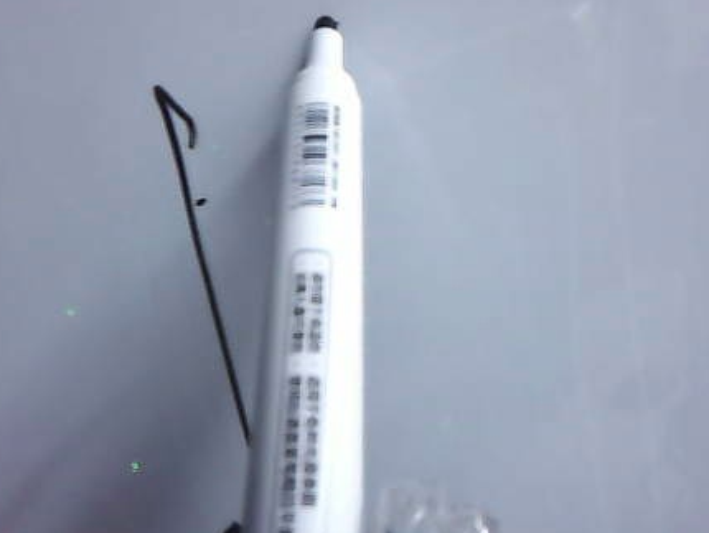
The camera is separated from the surface at <592, 150> by 16.4 centimetres.
When the surface at <544, 144> and the surface at <299, 418> are compared by distance to the camera, the closer is the surface at <299, 418>.
The surface at <680, 33> lies at roughly 16.3 centimetres from the camera.
The actual distance between the surface at <284, 423> and the surface at <680, 33> is close to 12.7 centimetres.
The picture puts the surface at <660, 78> at a depth of 16.3 centimetres.
The distance between the lens and the surface at <287, 484> is 9.2 centimetres.
The real-world distance between the surface at <287, 484> and the surface at <592, 150> is approximately 10.8 centimetres.
Taking depth into account, the surface at <660, 78> and the surface at <299, 418> are 11.7 centimetres apart.
